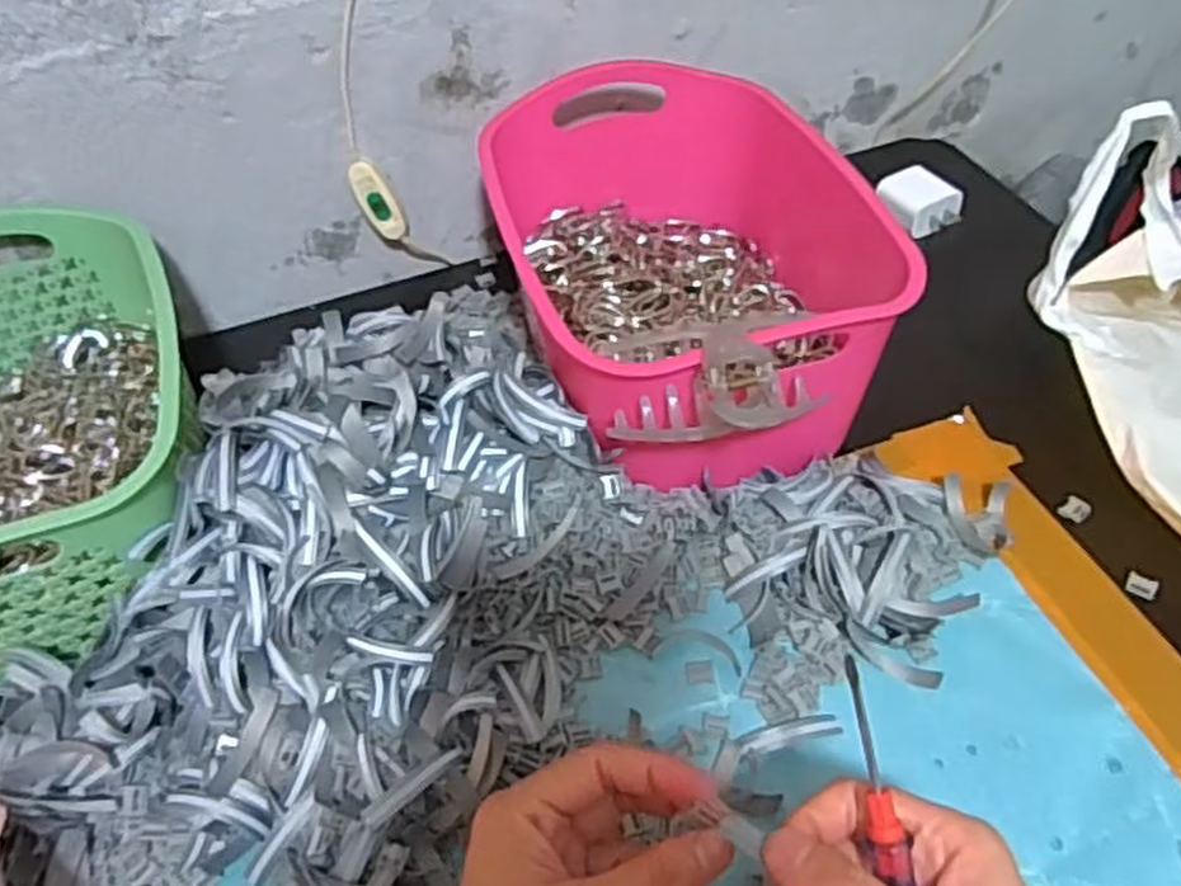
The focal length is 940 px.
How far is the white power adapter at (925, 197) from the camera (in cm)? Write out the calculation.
Endpoints: (900, 169), (946, 226)
Real size ≈ 5.4 cm
Apparent size = √((946 − 900)² + (226 − 169)²) = 73 px
Distance = focal length × real size ÷ apparent size = 940 × 5.4 ÷ 73 = 69.5 cm
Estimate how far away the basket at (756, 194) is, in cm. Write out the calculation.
Endpoints: (514, 272), (928, 272)
Real size ≈ 24.2 cm
Apparent size = 928 − 514 = 414 px
Distance = focal length × real size ÷ apparent size = 940 × 24.2 ÷ 414 = 54.9 cm
